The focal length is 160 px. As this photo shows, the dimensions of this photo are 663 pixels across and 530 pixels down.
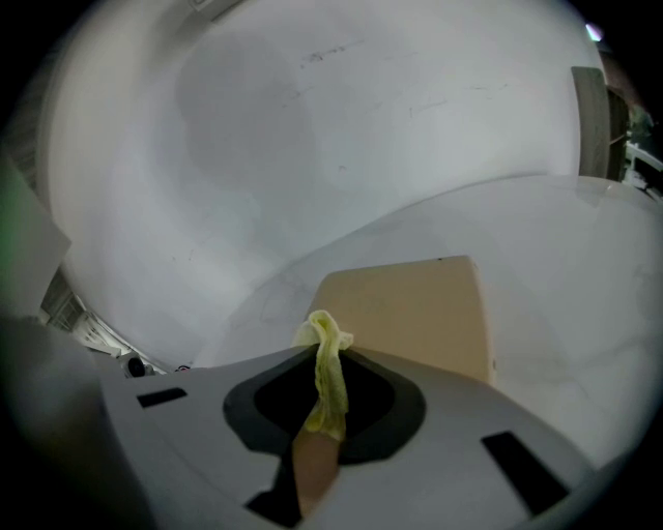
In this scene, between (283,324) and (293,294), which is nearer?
(283,324)

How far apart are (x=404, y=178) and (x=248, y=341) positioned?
1.411 feet

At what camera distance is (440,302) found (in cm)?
10.1

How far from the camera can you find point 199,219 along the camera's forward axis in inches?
11.30

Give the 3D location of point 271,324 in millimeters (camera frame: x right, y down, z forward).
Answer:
(-106, 107, 260)

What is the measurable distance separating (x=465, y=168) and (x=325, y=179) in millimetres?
294

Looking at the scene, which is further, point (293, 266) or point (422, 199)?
point (293, 266)

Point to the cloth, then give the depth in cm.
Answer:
(328, 364), 8.8 cm

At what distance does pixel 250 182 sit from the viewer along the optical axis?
25.5 centimetres

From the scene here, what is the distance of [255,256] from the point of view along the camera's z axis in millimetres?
356

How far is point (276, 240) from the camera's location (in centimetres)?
33.4

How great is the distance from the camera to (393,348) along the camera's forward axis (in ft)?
0.32

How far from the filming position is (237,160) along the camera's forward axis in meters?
0.23

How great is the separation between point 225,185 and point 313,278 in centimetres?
25.2

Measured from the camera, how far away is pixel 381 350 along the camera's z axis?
101 millimetres

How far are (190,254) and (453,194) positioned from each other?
634mm

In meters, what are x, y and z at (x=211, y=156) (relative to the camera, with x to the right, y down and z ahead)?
(-0.222, -0.201, 0.214)

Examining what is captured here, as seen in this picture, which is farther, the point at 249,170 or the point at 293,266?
the point at 293,266
